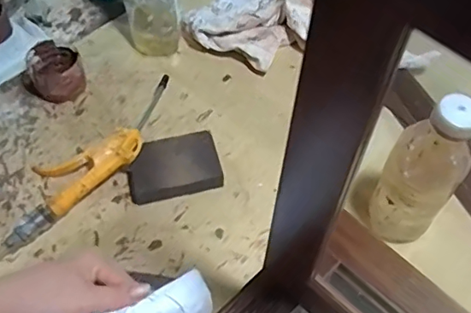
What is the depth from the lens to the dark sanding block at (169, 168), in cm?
60.3
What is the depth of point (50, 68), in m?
0.64
